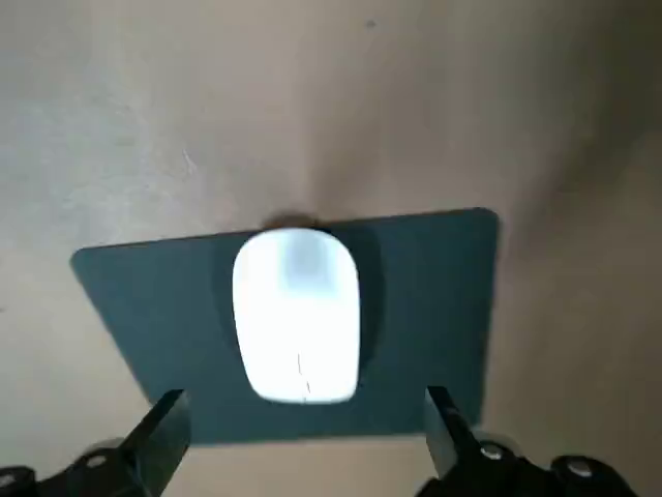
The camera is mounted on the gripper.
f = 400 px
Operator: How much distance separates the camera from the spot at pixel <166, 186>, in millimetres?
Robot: 173
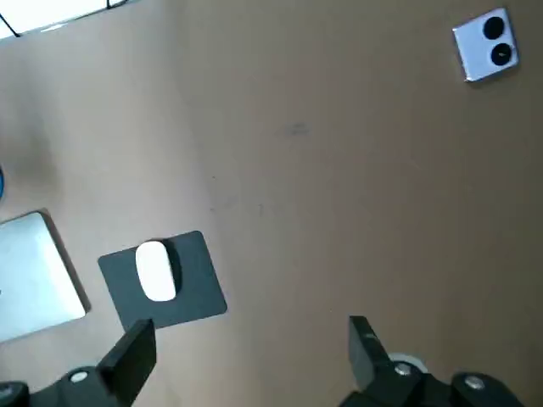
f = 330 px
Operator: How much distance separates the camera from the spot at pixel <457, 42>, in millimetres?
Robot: 492
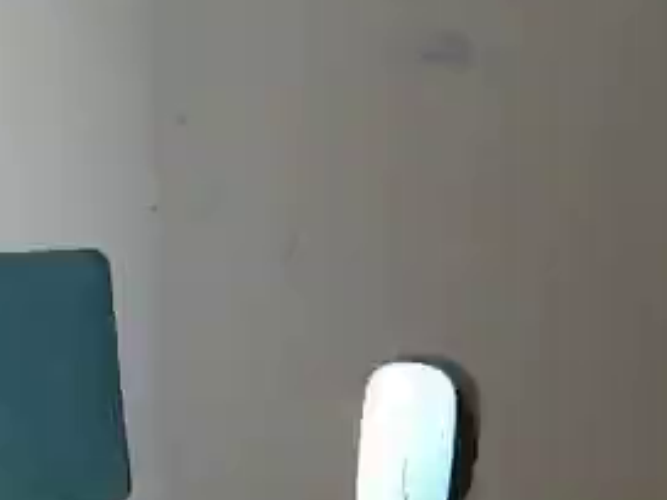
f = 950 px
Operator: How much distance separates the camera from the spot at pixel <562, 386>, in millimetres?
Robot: 581
